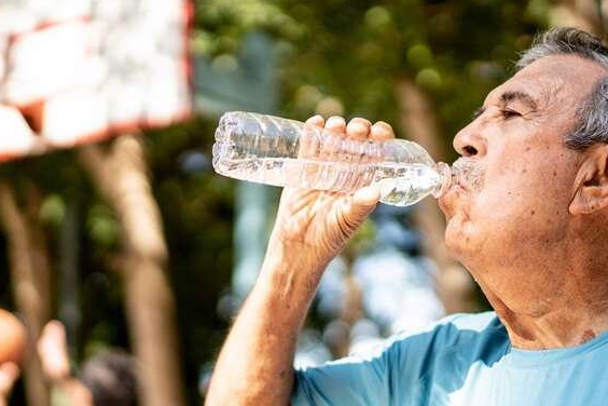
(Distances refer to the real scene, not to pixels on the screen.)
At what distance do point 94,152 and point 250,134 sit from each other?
30.3 ft

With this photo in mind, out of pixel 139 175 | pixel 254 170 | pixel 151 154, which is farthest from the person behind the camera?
pixel 151 154

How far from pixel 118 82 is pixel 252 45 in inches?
32.4

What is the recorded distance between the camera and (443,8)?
458 inches

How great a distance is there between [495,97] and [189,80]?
3849 millimetres

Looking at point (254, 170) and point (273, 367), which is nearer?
point (273, 367)

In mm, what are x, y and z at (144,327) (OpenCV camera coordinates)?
(-1358, 1064, 11099)

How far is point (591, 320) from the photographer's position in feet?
6.25

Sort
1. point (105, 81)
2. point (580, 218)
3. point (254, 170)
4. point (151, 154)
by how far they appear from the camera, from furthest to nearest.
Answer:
point (151, 154)
point (105, 81)
point (254, 170)
point (580, 218)

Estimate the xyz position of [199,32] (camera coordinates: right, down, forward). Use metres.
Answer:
(-0.72, -1.18, 9.11)

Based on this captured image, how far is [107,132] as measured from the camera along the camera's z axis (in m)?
6.29

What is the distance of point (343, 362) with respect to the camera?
2.17 metres

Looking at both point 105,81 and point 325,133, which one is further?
point 105,81

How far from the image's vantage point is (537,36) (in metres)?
2.23

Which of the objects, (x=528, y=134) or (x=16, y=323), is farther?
(x=16, y=323)

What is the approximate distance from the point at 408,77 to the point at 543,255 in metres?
9.98

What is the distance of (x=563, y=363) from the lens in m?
1.85

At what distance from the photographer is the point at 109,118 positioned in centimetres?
628

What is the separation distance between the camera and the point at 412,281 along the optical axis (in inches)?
692

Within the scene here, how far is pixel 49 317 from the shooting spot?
1752cm

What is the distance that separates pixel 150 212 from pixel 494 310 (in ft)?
31.4

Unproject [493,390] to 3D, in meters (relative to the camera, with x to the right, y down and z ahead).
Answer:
(0.28, 0.28, 1.91)

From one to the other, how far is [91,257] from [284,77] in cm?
933
